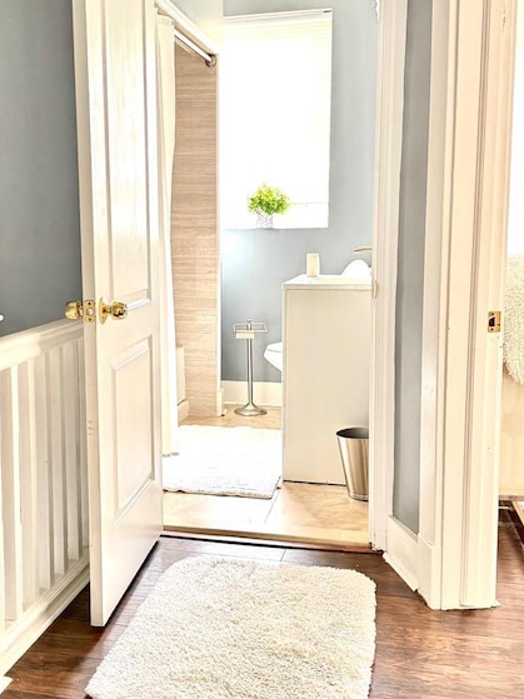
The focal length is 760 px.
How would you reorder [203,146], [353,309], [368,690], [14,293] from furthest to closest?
1. [203,146]
2. [353,309]
3. [14,293]
4. [368,690]

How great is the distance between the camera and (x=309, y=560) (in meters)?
2.81

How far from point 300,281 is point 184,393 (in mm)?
1554

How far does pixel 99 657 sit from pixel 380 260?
5.21 feet

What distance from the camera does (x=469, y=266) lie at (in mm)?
2318

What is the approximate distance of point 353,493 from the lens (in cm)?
342

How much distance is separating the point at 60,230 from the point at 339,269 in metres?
2.51

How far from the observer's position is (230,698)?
194 cm

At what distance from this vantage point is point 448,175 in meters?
2.29

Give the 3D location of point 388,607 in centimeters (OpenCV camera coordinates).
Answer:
(40, 81, 248)

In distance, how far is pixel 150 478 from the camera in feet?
9.09

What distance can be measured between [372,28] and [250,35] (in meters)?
0.78

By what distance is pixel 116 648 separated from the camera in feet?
7.10

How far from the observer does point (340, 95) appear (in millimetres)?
4867

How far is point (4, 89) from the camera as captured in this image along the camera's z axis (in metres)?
2.80

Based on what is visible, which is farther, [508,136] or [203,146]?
[203,146]

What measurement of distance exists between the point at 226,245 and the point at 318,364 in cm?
181

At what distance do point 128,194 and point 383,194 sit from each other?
908 mm

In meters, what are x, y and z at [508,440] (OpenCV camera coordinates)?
(0.89, 0.33, 2.85)

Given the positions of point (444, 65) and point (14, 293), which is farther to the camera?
point (14, 293)

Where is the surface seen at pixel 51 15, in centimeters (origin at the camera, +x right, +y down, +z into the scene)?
(-78, -124, 273)

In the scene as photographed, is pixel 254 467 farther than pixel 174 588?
Yes

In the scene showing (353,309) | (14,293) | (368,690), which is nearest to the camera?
(368,690)
